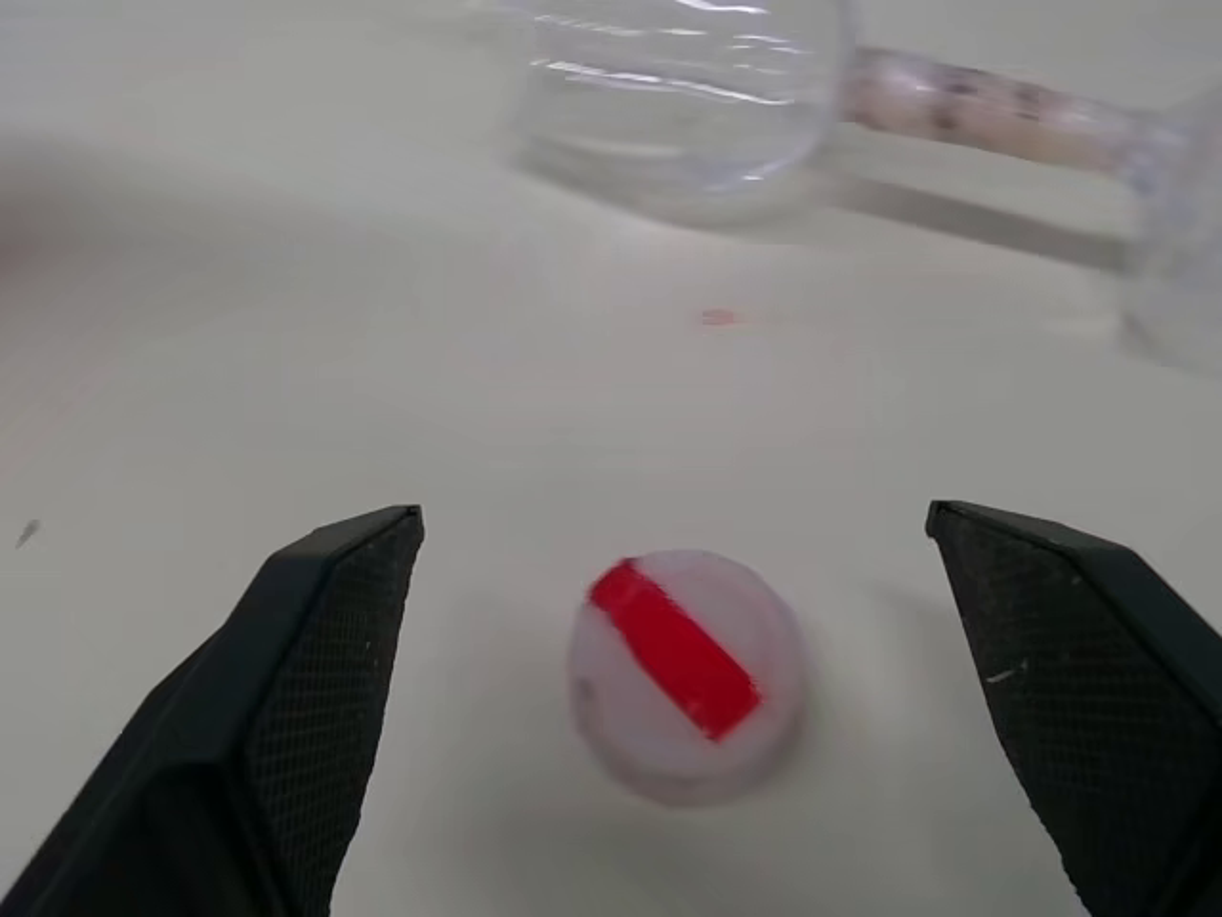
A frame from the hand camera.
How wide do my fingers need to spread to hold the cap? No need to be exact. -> 4 centimetres
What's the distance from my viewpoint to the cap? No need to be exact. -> 12 centimetres
